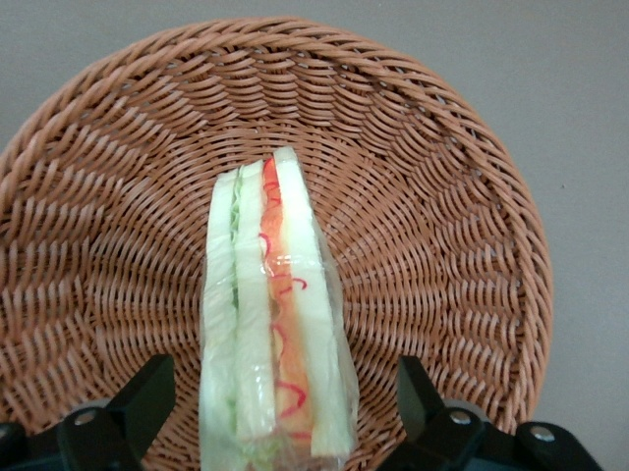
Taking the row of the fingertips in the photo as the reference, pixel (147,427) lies below it.
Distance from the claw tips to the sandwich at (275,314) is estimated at 3 centimetres.
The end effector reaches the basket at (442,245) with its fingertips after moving 9 centimetres to the right, 4 centimetres up and 7 centimetres forward.
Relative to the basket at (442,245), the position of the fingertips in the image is lower.
